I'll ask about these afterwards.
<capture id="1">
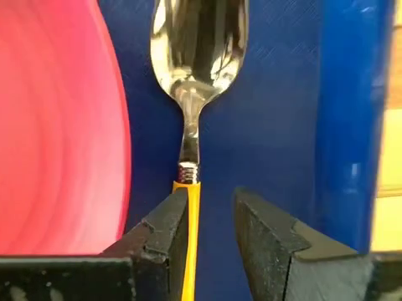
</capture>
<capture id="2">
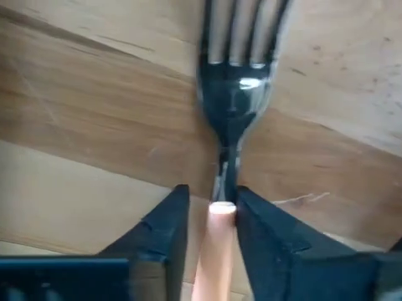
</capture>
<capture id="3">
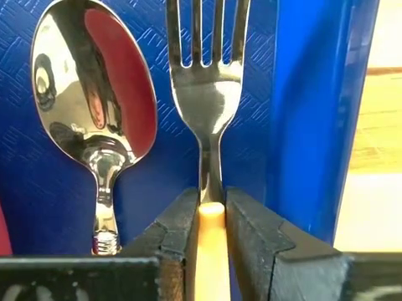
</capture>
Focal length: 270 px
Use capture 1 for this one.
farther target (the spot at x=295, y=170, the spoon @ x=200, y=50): the spot at x=295, y=170
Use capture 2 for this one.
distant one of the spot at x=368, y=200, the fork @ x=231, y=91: the spot at x=368, y=200
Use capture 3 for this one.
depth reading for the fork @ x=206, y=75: 10 cm
